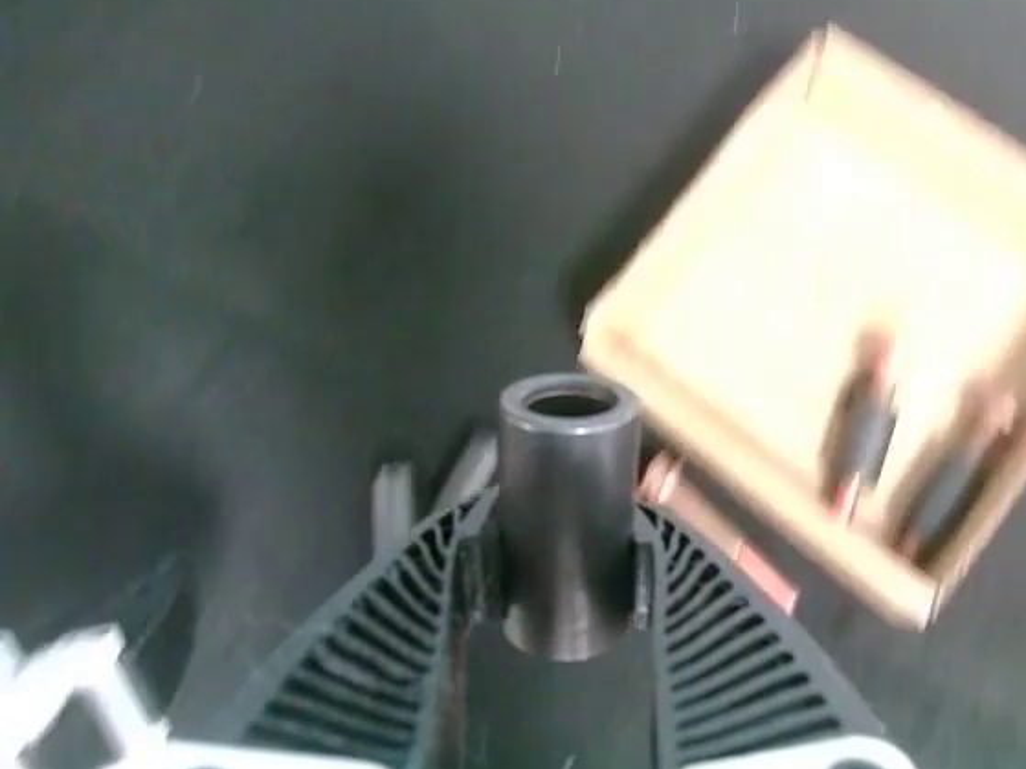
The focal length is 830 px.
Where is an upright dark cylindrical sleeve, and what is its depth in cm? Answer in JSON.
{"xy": [566, 443], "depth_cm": 11.4}
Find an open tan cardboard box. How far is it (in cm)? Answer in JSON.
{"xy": [826, 215], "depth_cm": 34.8}
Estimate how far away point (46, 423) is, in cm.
37.3
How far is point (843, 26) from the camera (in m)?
0.38
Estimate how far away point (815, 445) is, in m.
0.33
